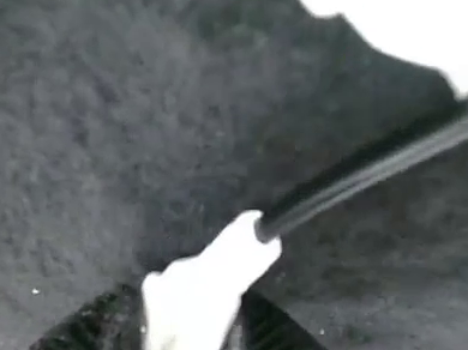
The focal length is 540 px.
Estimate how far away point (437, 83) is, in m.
0.076
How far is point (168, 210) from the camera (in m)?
0.105
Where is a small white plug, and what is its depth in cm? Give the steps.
Location: (190, 311)
Edges: (157, 270), (236, 314)
Apparent size = sqrt((236 - 157)^2 + (314 - 270)^2) = 90 px
Actual size ≈ 2.0 cm
Distance = focal length * actual size / apparent size = 540 * 2.0 / 90 = 12.0 cm
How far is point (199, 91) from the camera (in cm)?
8.2
